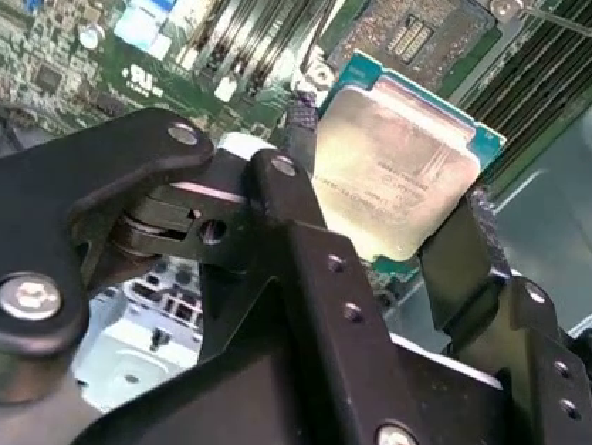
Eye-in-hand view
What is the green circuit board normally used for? It normally connects electronic components so they can work together in a computer.
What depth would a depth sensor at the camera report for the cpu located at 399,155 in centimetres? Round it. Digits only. 14
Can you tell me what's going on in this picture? A black robotic gripper holds a square metal-topped computer chip above a green circuit board with rows of slots.
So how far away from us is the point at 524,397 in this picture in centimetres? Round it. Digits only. 8
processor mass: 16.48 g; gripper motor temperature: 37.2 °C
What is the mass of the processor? The processor's mass is 16.48 g.
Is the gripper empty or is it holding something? The gripper is holding something between its fingers.
